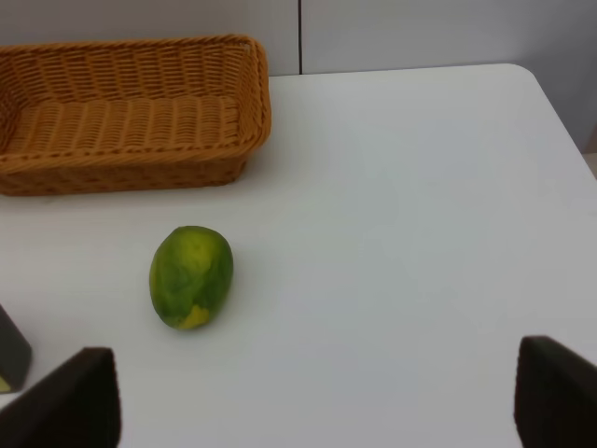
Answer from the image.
How far is the green fruit from my fingertips, in centimetres? ~30.1 cm
